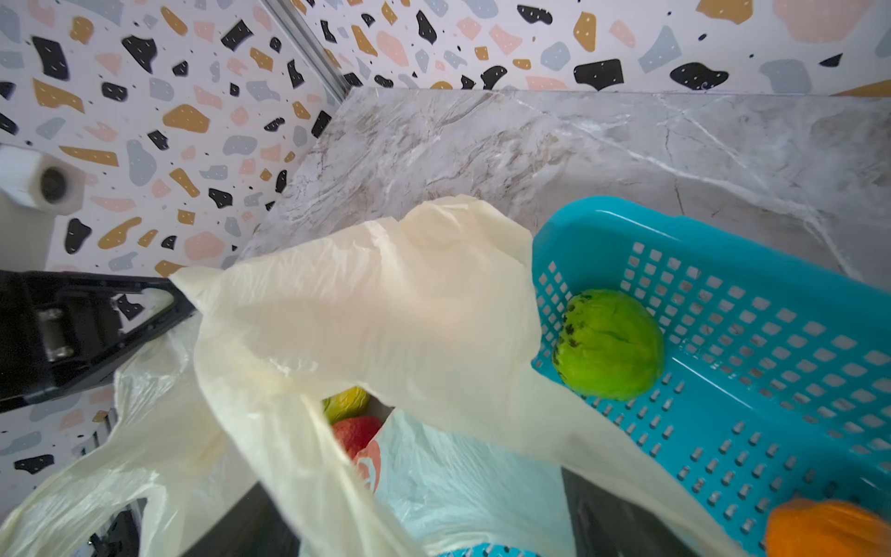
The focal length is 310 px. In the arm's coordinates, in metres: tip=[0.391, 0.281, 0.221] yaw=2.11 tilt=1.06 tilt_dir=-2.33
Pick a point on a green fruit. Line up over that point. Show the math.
Green fruit: at (609, 344)
Spot straight below the gripper: (542, 462)
Offset right in the image ≈ 0.064 m
Offset up in the image ≈ 0.061 m
Image right, in the arm's axes = (cos(yaw), sin(yaw)) = (cos(2.11), sin(2.11)) = (-0.513, 0.858)
Image up, in the arm's axes = (-sin(yaw), cos(yaw)) = (-0.858, -0.513)
Move = offset right * image right + offset up * image up = 0.064 * (-0.513, 0.858) + 0.061 * (-0.858, -0.513) = (-0.085, 0.024) m
New position = tip + move = (0.391, 0.281) + (-0.085, 0.024) = (0.306, 0.305) m
Length of the move = sqrt((-0.085)^2 + 0.024^2) = 0.088 m
Lined up to begin with (within 0.02 m)? 0.088 >= 0.02, so no
